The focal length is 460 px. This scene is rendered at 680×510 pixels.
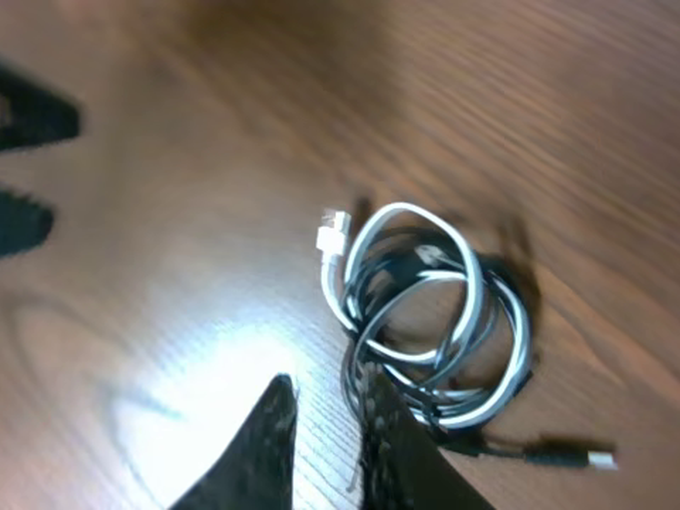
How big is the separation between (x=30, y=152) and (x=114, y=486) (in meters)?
0.265

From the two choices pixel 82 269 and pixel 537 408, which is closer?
pixel 537 408

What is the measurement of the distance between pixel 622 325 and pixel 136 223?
1.060 feet

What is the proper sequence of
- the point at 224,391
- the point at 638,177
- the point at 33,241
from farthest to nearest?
1. the point at 224,391
2. the point at 638,177
3. the point at 33,241

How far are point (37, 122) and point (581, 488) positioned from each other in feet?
1.100

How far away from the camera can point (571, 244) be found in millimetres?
276

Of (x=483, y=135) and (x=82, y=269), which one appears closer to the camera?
(x=483, y=135)

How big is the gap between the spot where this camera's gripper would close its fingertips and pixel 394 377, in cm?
19.6

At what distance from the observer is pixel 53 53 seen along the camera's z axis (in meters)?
0.350

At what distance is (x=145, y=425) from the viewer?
32.4cm

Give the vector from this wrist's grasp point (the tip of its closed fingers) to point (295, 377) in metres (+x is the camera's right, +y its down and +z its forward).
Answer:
(-0.025, 0.047, 0.210)

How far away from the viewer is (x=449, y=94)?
0.957 ft

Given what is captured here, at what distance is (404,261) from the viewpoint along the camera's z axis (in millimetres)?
288

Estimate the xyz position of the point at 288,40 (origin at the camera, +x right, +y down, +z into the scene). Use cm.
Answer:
(-3.6, -14.8, 31.3)

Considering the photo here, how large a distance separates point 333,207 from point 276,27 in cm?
13.3

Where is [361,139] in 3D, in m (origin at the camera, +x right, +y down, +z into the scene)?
(0.014, -0.075, 0.301)

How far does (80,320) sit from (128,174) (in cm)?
11.6

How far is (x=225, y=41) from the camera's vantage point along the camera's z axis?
0.322 meters

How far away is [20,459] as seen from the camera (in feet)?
1.129

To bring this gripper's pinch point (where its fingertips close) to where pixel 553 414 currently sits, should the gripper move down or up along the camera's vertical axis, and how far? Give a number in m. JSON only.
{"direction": "down", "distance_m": 0.059}

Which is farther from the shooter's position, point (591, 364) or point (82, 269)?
point (82, 269)

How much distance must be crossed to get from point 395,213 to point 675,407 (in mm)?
190

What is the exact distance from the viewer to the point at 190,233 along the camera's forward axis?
322mm

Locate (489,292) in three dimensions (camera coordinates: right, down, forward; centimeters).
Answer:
(8.9, 2.3, 28.0)

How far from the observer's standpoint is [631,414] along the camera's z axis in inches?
10.50

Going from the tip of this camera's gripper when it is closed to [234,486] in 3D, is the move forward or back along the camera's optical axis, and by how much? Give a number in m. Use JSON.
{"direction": "back", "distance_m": 0.039}

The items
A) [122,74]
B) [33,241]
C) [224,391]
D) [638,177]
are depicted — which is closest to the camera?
[33,241]
